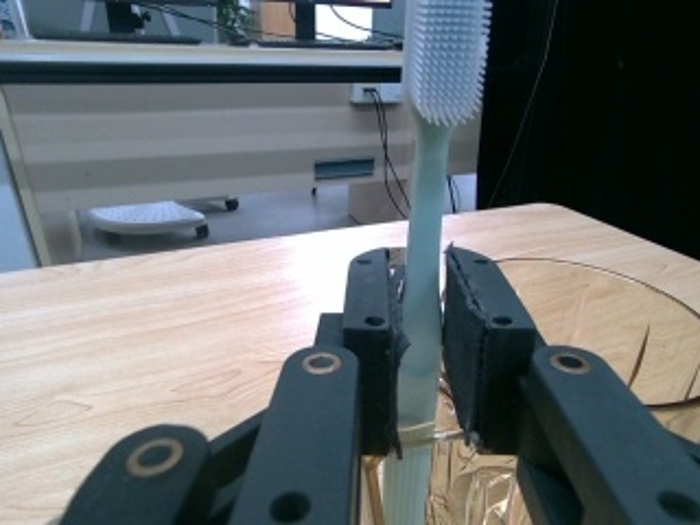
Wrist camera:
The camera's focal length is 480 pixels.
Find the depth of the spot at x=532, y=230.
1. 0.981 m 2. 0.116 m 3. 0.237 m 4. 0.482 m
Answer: 4
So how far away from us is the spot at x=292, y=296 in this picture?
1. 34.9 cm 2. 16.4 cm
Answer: 1
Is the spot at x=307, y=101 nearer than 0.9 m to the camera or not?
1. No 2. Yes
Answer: 1
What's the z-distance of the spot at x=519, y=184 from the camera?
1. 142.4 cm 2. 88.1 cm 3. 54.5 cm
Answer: 1
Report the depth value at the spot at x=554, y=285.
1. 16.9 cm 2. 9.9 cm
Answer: 1
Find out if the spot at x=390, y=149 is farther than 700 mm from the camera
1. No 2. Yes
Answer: 2
